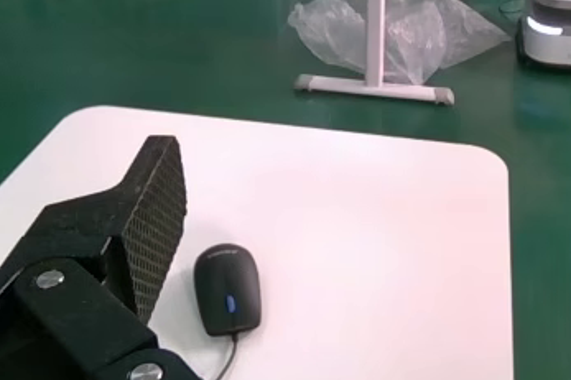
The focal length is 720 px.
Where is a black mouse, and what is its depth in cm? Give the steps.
Position in the image: (226, 288)
Edges: (194, 291), (259, 291)
Size in pixels = 259 - 194 = 65 px
Actual size ≈ 5.7 cm
Depth = focal length * actual size / size in pixels = 720 * 5.7 / 65 = 63.1 cm
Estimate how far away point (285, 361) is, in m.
0.631
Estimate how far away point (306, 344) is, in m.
0.646
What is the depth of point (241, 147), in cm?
89.6
